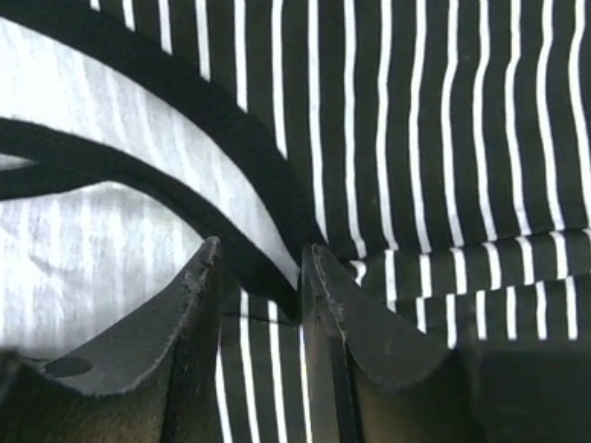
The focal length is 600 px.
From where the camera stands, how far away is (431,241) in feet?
0.594

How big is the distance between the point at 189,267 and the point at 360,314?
4.3 centimetres

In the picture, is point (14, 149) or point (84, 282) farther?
point (84, 282)

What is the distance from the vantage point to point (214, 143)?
0.172m

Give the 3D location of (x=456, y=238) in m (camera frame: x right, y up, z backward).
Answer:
(0.048, -0.005, -0.181)

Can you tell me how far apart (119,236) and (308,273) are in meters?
0.090

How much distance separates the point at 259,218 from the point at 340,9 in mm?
64

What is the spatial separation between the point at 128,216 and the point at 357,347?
0.125m

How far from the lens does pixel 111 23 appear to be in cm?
15.9

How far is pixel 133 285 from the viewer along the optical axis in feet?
0.651

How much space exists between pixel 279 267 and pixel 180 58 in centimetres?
6.8

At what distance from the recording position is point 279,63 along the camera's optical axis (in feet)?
0.541

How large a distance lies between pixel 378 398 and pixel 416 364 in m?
0.031

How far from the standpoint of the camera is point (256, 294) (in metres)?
0.189

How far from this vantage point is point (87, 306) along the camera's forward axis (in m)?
0.200

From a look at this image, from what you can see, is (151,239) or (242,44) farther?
(151,239)

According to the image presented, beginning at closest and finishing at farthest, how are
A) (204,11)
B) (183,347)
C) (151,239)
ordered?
(183,347), (204,11), (151,239)

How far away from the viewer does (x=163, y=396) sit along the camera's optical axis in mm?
65

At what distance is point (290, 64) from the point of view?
16.5 centimetres

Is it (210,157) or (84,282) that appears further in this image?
(84,282)

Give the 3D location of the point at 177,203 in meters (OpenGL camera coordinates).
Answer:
(-0.036, 0.006, -0.180)

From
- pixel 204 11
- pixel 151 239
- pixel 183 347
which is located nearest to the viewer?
pixel 183 347

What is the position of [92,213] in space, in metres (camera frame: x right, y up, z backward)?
(-0.065, 0.003, -0.190)
